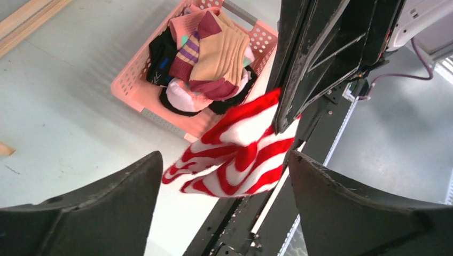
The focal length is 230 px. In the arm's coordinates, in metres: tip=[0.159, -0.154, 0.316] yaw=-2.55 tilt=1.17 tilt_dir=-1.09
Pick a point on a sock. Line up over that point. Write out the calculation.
Sock: pixel (162, 46)
Going straight down, the gripper lands at: (225, 156)
Error right in the image ~ -0.062 m
Error up in the image ~ 0.234 m
Image right, in the arm's axes = (cos(yaw), sin(yaw)) = (cos(-2.55), sin(-2.55)) = (-0.830, -0.558)
Image up, in the arm's axes = (-sin(yaw), cos(yaw)) = (0.558, -0.830)
Move = error right * image right + error up * image up = -0.062 * (-0.830, -0.558) + 0.234 * (0.558, -0.830) = (0.182, -0.160) m
New position = tip + move = (0.159, -0.154) + (0.182, -0.160) = (0.341, -0.314) m
Distance to move = sqrt(0.182**2 + (-0.160)**2) = 0.242 m
Lined up already (within 0.02 m)? 0.242 >= 0.02, so no
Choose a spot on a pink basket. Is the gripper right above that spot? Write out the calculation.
Pink basket: pixel (132, 89)
Going straight down, the gripper lands at: (225, 156)
Error right in the image ~ -0.115 m
Error up in the image ~ 0.171 m
Image right, in the arm's axes = (cos(yaw), sin(yaw)) = (cos(-2.55), sin(-2.55)) = (-0.830, -0.558)
Image up, in the arm's axes = (-sin(yaw), cos(yaw)) = (0.558, -0.830)
Move = error right * image right + error up * image up = -0.115 * (-0.830, -0.558) + 0.171 * (0.558, -0.830) = (0.191, -0.078) m
New position = tip + move = (0.159, -0.154) + (0.191, -0.078) = (0.350, -0.232) m
Distance to move = sqrt(0.191**2 + (-0.078)**2) = 0.206 m
Lined up (within 0.02 m)? 0.206 >= 0.02, so no
